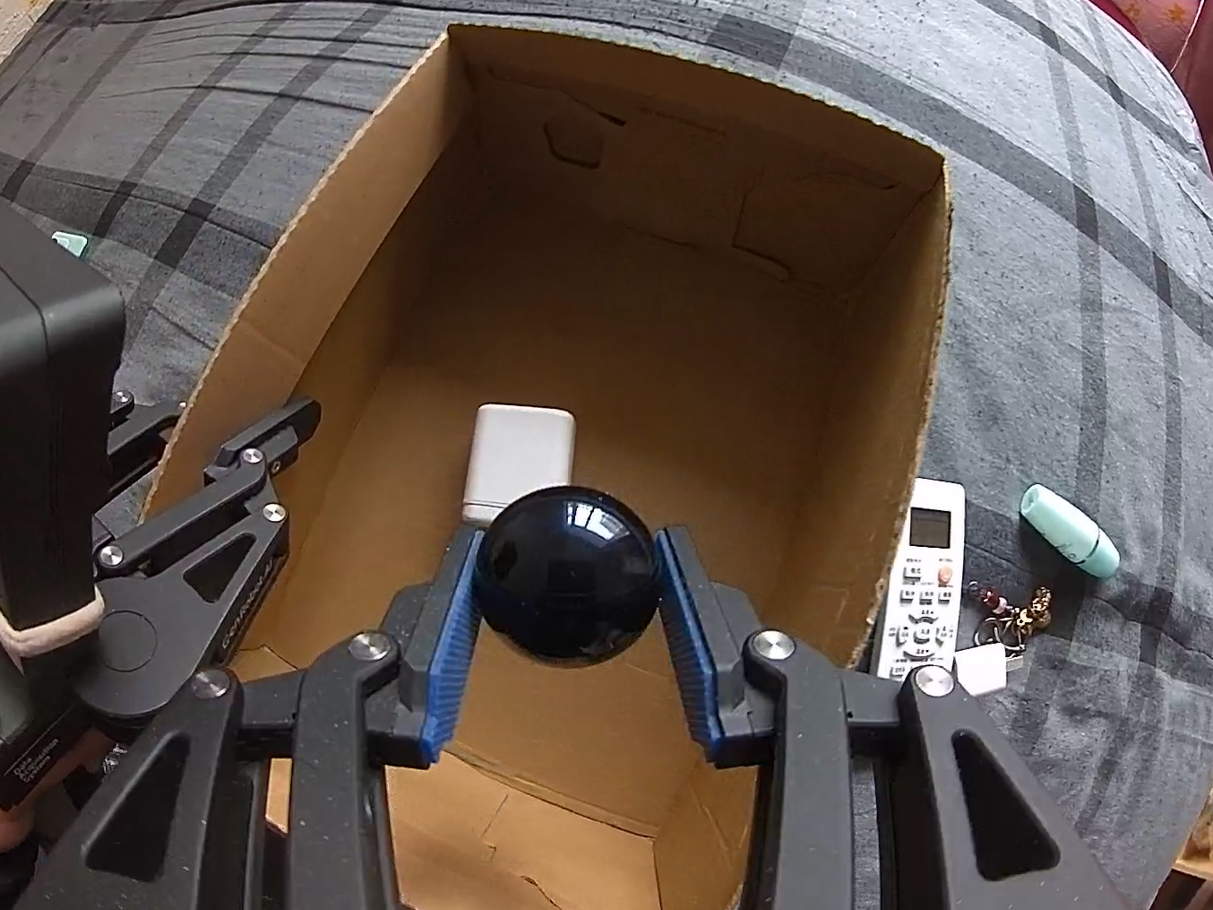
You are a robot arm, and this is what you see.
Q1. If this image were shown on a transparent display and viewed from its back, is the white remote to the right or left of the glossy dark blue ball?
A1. Left

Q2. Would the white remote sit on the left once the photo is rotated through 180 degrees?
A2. Yes

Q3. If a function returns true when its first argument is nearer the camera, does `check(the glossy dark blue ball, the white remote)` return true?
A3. Yes

